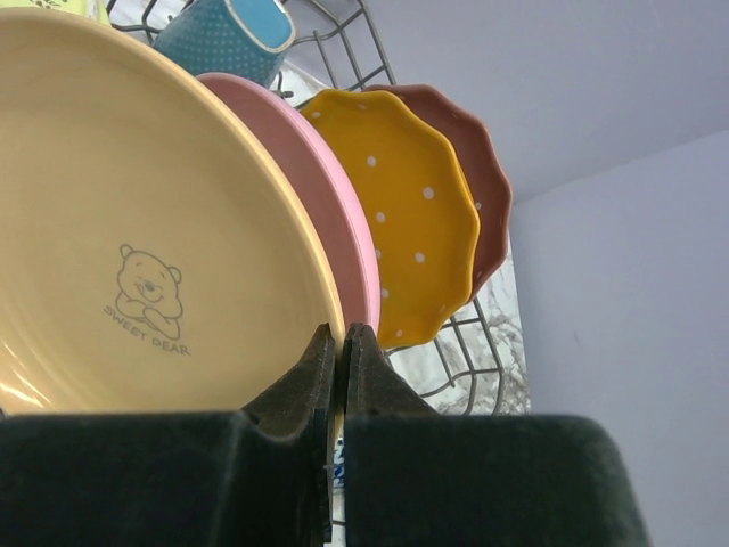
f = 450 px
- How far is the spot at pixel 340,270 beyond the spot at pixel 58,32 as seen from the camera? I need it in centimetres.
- 6.9 centimetres
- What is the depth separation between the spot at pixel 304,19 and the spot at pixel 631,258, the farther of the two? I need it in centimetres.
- 23.4 centimetres
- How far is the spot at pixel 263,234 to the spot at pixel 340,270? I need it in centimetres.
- 5.4 centimetres
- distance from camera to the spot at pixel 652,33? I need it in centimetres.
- 45.7 centimetres
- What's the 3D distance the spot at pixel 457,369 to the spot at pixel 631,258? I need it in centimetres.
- 33.2 centimetres
